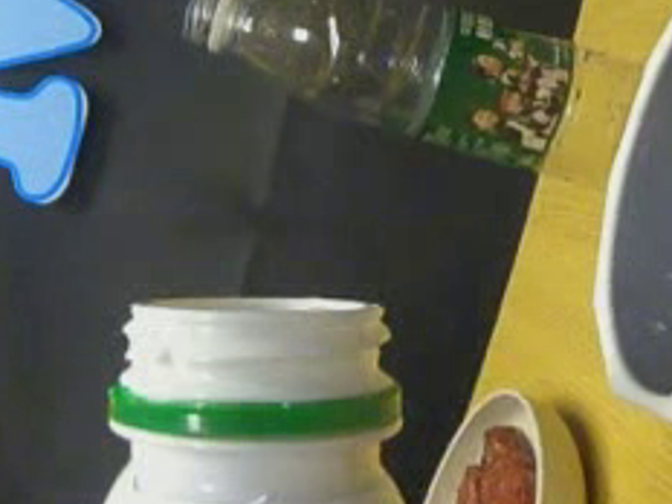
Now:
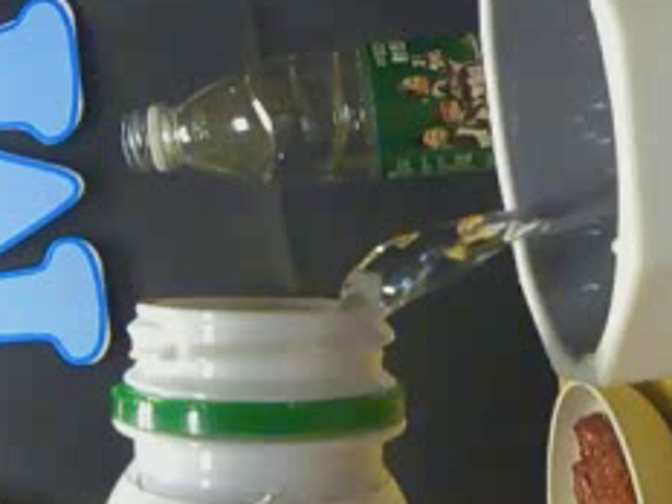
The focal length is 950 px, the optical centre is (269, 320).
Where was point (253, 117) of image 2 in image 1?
[319, 33]
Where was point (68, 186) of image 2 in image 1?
[85, 29]
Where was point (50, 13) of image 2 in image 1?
out of view
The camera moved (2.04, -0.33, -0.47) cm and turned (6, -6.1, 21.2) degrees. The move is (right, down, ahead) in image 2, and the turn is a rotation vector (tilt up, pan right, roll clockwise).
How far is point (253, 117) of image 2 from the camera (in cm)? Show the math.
Match in image 1: (319, 33)
Lens distortion: too large to triangulate
Estimated depth ~ 32.6 cm
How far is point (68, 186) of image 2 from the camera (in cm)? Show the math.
Match in image 1: (85, 29)
Lens distortion: too large to triangulate
Estimated depth ~ 77.8 cm
